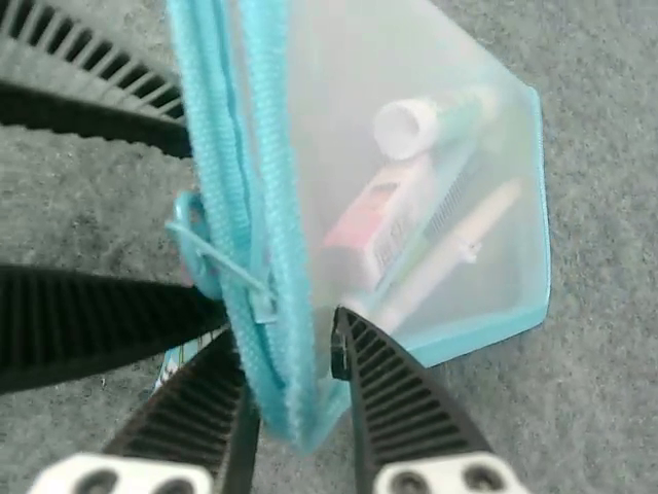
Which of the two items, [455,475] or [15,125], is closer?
[455,475]

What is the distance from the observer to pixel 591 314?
25.6 cm

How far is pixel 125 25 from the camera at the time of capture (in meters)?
0.218

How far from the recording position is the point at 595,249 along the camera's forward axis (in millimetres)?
267

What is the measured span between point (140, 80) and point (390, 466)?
97mm

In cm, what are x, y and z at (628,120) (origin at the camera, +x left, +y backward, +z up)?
(-18.5, -29.7, 8.1)

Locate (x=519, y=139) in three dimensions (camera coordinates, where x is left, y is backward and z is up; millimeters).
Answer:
(-99, -255, 59)

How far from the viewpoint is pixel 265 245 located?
97mm

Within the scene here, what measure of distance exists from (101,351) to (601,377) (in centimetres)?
24.7

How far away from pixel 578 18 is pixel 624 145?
0.091 m

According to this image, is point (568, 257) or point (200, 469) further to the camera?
point (568, 257)

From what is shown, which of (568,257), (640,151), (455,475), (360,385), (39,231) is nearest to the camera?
(455,475)

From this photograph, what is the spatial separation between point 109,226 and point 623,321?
268 mm

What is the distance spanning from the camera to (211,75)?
0.293ft

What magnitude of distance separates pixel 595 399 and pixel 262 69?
242mm

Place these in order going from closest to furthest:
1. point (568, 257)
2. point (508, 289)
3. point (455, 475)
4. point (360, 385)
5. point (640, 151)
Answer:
point (455, 475), point (360, 385), point (508, 289), point (568, 257), point (640, 151)

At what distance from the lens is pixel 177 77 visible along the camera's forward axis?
114 millimetres

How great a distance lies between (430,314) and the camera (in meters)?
0.203

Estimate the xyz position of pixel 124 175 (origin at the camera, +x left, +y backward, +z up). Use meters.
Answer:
(0.093, -0.202, 0.031)

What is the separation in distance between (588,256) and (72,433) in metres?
0.266

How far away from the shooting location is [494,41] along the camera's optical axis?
0.925 feet

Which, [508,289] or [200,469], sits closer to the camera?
[200,469]

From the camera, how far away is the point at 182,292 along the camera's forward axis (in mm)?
114
